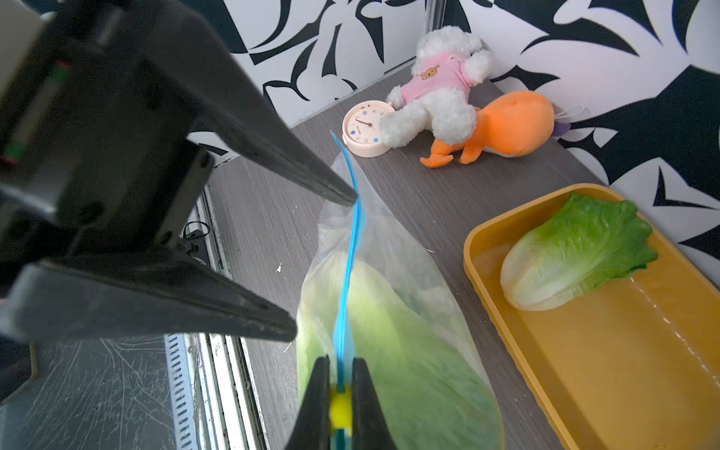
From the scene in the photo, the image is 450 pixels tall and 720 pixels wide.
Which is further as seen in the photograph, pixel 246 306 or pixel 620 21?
pixel 620 21

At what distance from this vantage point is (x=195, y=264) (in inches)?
4.87

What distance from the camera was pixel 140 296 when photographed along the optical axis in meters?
0.078

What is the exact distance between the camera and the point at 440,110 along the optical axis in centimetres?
45.1

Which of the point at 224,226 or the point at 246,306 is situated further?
the point at 224,226

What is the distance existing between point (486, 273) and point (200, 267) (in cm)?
42.9

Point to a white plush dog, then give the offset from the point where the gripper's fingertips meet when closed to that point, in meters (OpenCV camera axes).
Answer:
(440,98), offset (0.174, -0.276, 0.376)

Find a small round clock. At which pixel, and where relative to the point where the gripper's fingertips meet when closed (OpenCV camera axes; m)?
(366, 128), offset (0.044, -0.253, 0.462)

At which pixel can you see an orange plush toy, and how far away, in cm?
(506, 125), 43.3 cm

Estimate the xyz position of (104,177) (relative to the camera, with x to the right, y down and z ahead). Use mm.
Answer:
(-77, -15, 80)

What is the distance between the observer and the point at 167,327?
0.081 metres

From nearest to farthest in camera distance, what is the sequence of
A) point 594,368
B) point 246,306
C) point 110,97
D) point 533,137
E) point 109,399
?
point 110,97
point 246,306
point 594,368
point 533,137
point 109,399

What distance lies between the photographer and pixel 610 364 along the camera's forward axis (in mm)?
346

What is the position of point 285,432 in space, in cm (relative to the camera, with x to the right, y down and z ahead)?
(-9.5, 30.0, 39.4)

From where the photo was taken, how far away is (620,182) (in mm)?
437

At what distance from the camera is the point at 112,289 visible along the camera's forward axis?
7.5 centimetres

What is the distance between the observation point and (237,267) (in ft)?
1.718

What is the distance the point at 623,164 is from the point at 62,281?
2.159 feet

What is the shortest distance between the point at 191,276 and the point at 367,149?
47.9cm

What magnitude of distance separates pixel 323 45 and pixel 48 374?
87.4 cm
